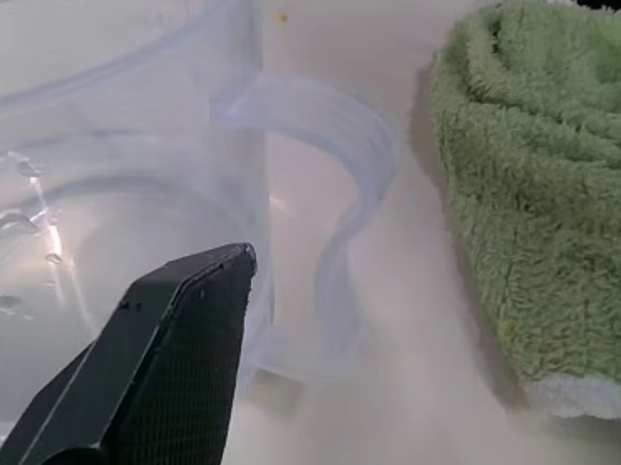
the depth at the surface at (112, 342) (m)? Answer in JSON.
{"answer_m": 0.07}
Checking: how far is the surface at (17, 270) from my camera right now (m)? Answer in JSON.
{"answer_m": 0.16}
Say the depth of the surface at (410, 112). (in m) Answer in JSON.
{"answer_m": 0.23}
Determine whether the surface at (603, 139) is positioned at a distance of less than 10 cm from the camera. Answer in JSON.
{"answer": false}
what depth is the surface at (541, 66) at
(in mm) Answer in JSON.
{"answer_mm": 203}
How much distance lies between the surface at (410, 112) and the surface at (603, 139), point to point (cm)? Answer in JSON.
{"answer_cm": 7}
